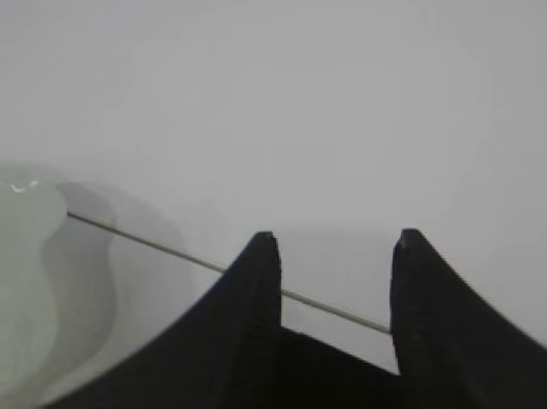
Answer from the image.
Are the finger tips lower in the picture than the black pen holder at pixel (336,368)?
No.

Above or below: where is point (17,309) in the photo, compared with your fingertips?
In the photo, point (17,309) is below the fingertips.

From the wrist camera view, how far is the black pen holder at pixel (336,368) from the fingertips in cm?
Around 3.6 centimetres to the black pen holder at pixel (336,368).

